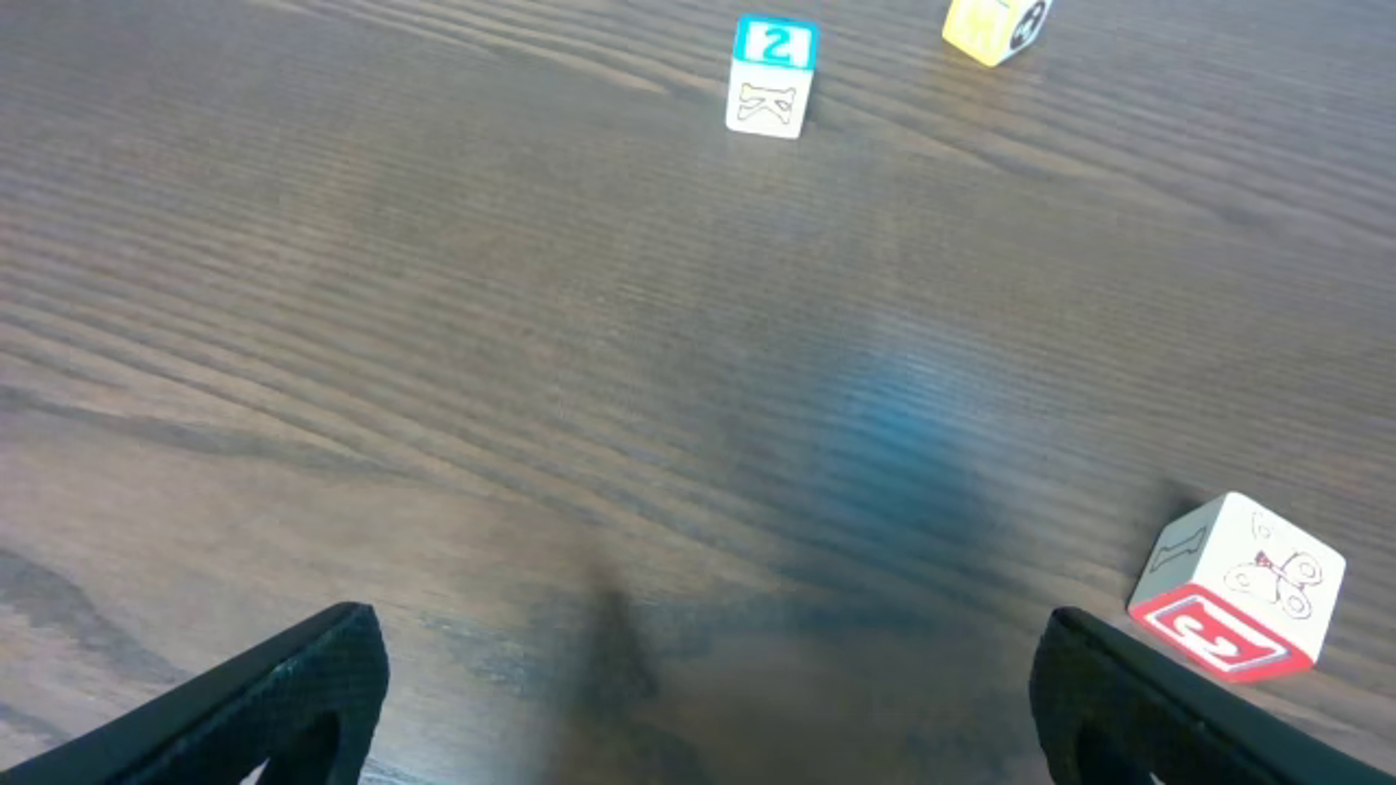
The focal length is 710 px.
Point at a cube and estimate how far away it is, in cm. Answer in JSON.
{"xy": [976, 33], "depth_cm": 30.4}
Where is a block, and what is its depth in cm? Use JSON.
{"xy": [1233, 598], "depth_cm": 16.2}
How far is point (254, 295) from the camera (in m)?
0.224
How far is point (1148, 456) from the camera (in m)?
0.215
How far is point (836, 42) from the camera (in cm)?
31.1
